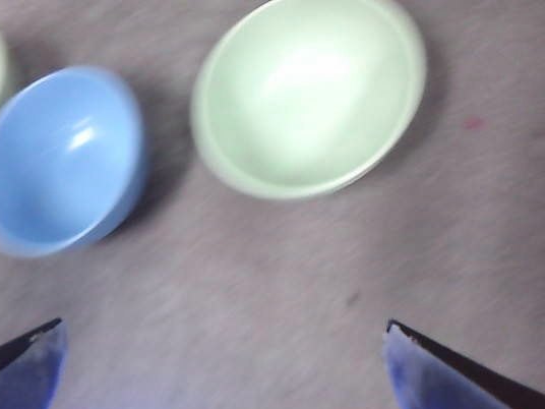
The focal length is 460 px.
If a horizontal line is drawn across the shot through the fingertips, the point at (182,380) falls below it.
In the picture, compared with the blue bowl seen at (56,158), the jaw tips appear lower.
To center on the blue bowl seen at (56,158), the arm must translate left.
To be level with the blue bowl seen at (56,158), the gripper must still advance 28.0 cm.
